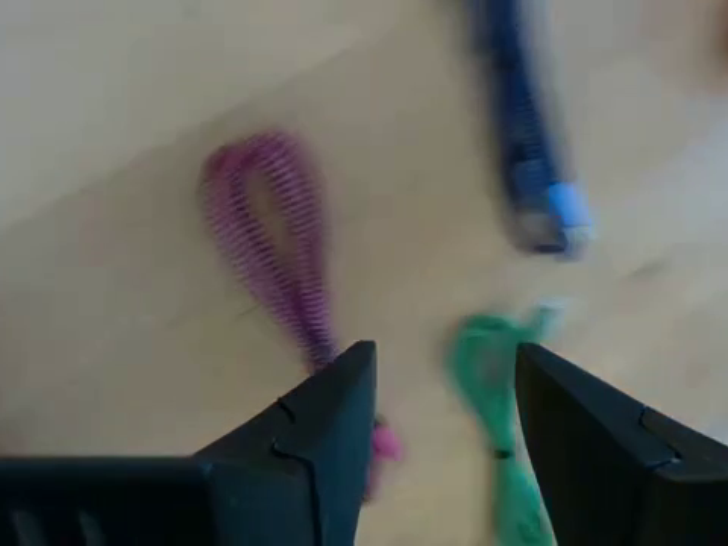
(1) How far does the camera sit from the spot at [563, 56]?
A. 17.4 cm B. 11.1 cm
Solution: A
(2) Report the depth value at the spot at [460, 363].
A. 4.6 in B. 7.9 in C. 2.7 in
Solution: B
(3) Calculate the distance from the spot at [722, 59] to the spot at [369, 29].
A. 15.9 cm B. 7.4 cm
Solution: A
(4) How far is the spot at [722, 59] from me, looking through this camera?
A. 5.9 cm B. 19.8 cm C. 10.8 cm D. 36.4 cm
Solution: B
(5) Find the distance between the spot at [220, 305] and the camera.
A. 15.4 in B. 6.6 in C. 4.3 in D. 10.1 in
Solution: B
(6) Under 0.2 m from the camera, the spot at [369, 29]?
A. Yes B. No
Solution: A
